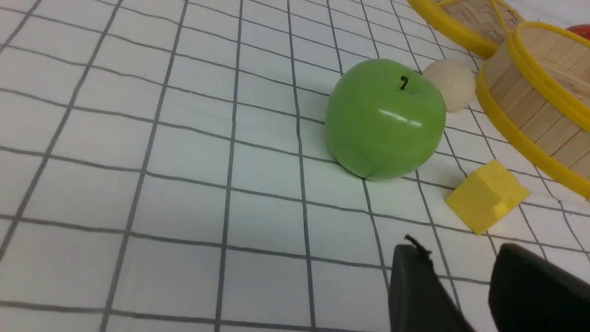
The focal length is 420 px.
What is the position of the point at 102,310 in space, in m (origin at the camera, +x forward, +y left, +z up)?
(0.178, 0.083, -0.059)

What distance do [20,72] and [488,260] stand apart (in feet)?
1.04

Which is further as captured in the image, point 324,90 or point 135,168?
point 324,90

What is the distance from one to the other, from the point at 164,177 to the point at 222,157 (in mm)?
40

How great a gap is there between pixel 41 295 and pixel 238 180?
0.12 metres

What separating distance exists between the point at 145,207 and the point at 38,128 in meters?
0.07

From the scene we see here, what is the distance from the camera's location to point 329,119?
0.27m

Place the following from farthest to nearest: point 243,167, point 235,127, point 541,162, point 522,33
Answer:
point 522,33
point 541,162
point 235,127
point 243,167

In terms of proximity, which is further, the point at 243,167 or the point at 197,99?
the point at 197,99

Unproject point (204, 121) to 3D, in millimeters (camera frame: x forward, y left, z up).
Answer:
(273, 60, 33)

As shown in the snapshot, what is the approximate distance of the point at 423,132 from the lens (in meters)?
0.26

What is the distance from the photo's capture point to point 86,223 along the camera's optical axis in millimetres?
199

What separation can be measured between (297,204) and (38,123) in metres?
0.15

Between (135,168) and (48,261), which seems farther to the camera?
(135,168)

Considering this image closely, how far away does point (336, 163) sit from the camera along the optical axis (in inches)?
11.59

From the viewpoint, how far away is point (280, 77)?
0.34 metres

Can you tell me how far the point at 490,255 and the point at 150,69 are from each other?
26.7 centimetres

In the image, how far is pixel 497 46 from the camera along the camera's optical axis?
1.682 feet

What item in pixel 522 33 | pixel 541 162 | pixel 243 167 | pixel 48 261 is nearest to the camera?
pixel 48 261

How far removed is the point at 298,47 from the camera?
37.8cm

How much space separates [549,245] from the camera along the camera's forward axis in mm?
323

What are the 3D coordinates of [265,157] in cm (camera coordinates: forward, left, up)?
(27.2, 2.1, 0.9)

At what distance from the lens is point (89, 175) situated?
216 millimetres
